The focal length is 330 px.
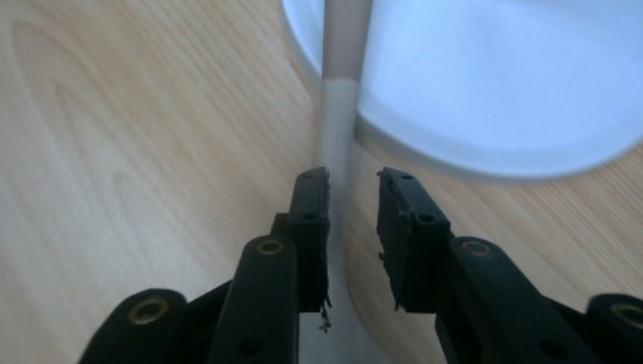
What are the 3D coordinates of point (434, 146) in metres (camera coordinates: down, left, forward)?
(-0.015, -0.048, 0.140)

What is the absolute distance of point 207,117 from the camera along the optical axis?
0.145m

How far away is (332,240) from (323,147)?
0.038 meters

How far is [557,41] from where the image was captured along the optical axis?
16.4 cm

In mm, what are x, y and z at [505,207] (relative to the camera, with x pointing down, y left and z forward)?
(11, -83, 147)

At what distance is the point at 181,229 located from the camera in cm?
13.1

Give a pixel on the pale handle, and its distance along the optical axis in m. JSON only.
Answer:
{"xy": [340, 114], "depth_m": 0.139}

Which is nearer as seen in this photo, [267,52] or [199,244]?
[199,244]

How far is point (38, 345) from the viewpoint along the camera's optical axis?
0.116 metres

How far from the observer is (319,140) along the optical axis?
14.3 centimetres

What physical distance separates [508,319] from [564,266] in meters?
0.120

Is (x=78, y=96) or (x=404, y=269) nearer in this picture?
(x=404, y=269)

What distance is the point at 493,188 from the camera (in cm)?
14.9

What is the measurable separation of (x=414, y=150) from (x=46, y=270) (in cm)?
15.1

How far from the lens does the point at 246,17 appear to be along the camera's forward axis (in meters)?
0.162

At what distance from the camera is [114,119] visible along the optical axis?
0.462 feet

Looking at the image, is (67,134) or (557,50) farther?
(557,50)

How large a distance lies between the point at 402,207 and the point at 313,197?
23 mm
